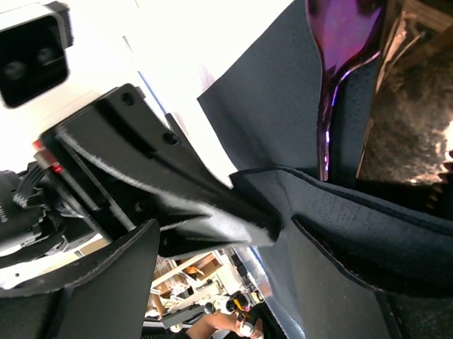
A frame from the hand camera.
If the blurred bronze utensil seen at (411, 116) were moved halfway toward the purple spoon seen at (340, 46), would it then be right of the purple spoon seen at (340, 46) in the camera's view?
yes
Would pushing the blurred bronze utensil seen at (411, 116) away from the purple spoon seen at (340, 46) send it rightward in this image?
yes
